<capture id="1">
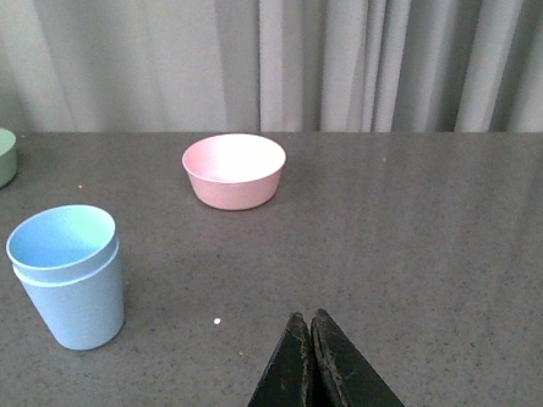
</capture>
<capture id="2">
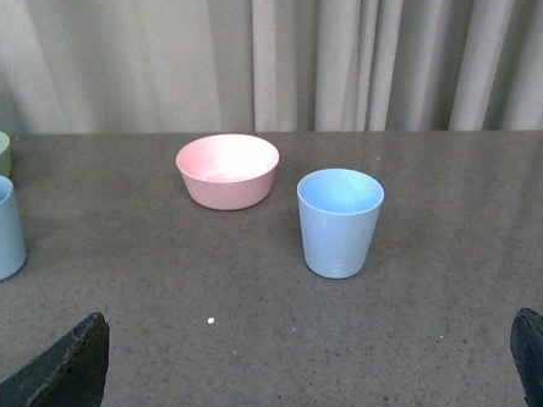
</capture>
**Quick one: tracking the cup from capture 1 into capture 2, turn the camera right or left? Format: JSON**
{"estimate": "right"}

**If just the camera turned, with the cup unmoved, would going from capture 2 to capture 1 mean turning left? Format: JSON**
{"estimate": "no"}

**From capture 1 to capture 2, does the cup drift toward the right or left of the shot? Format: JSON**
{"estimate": "right"}

